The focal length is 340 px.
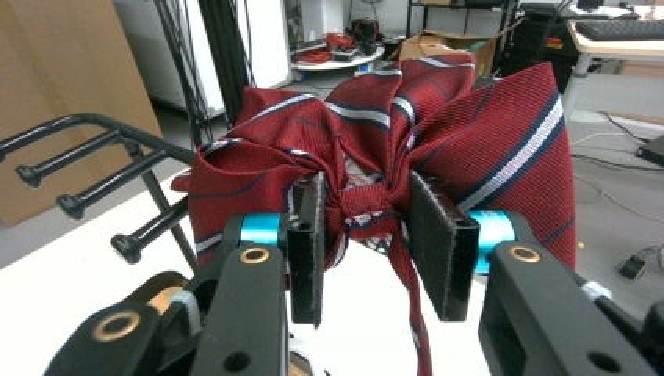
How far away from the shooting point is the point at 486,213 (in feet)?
0.274

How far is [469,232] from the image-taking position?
7.0cm

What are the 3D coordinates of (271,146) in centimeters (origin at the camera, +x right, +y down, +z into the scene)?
(-2.2, -1.5, 12.3)

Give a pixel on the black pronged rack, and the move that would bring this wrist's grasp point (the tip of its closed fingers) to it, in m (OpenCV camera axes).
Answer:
(79, 154), offset (-0.143, -0.024, 0.067)

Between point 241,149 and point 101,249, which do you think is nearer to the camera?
point 241,149

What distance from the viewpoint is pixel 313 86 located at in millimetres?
2550

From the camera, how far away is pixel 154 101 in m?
2.216

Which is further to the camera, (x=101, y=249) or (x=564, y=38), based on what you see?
(x=564, y=38)

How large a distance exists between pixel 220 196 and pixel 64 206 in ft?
0.273

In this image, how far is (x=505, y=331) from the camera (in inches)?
2.70

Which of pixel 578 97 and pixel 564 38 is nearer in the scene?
pixel 578 97

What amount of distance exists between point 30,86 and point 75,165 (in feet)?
1.192

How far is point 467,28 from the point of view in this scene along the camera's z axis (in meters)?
2.705

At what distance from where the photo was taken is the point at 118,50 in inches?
58.85

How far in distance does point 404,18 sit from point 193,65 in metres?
2.425

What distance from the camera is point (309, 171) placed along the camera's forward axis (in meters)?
0.111

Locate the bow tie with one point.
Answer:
[439,132]

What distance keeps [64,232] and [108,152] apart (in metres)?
0.425

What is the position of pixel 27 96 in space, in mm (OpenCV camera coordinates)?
(-1191, -354, 1321)
